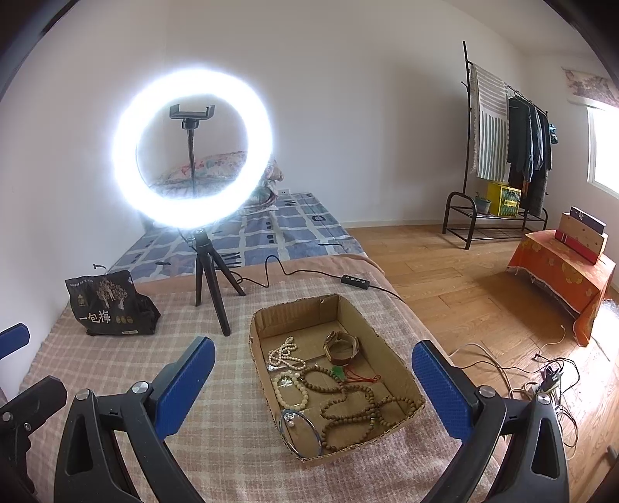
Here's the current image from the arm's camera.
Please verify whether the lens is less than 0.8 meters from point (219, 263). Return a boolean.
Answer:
True
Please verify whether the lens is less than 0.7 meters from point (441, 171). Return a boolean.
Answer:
False
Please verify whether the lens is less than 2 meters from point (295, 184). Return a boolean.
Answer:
True
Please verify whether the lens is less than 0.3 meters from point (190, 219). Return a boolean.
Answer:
False
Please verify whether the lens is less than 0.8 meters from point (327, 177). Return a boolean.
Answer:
False
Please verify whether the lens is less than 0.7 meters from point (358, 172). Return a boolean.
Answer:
False
